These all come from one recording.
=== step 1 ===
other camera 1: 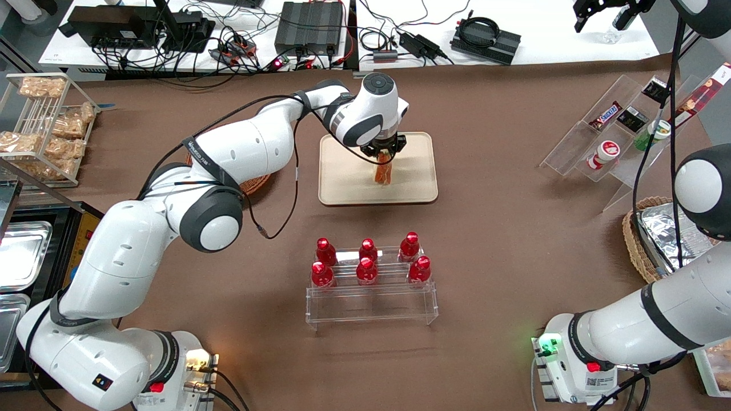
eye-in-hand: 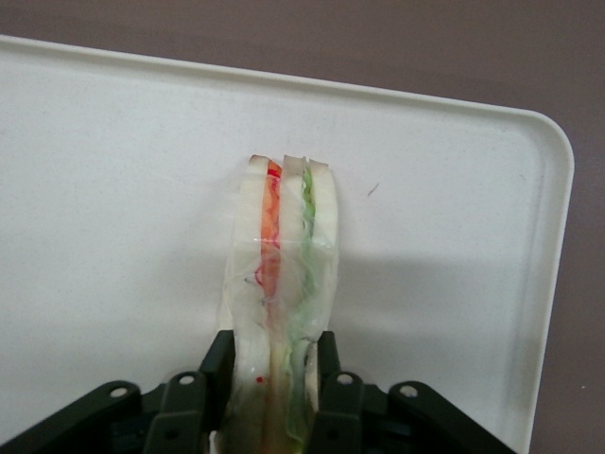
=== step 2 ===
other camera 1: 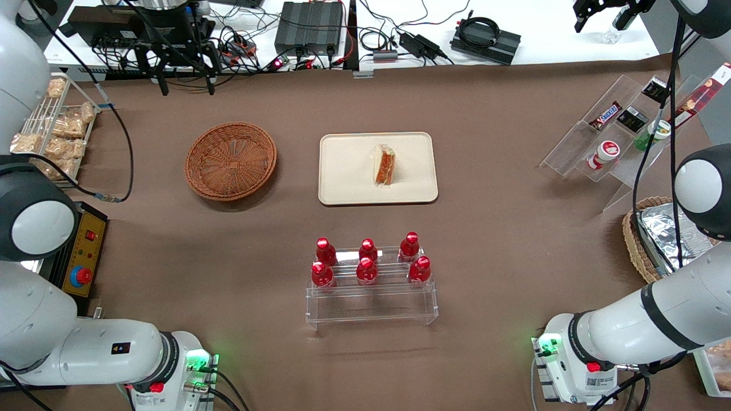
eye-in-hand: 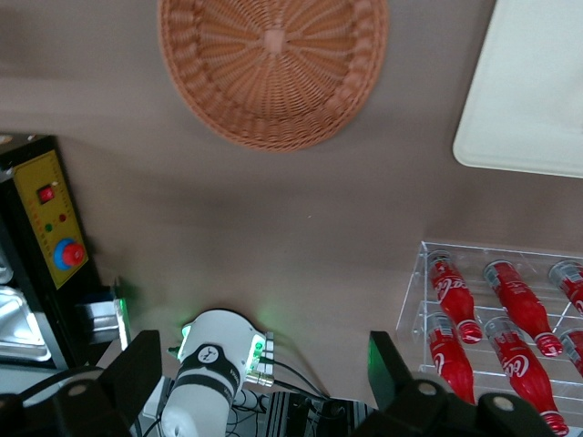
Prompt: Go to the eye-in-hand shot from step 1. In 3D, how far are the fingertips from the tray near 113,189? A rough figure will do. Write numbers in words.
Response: thirteen centimetres

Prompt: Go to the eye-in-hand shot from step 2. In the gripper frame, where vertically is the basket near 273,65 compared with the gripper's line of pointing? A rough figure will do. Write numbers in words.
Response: up twenty-two centimetres

